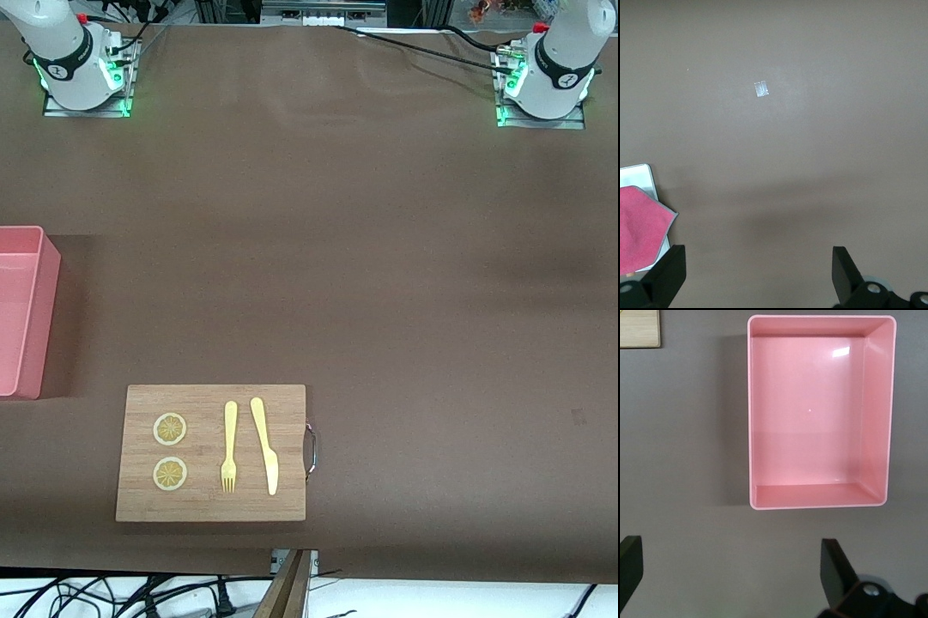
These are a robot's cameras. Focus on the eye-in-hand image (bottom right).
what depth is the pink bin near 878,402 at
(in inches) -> Maybe 21.4 in.
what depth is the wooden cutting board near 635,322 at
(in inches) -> Maybe 21.8 in.
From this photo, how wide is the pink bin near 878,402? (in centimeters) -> Around 25.2 cm, I'd say.
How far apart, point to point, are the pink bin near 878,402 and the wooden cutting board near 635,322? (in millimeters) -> Looks like 465 mm.
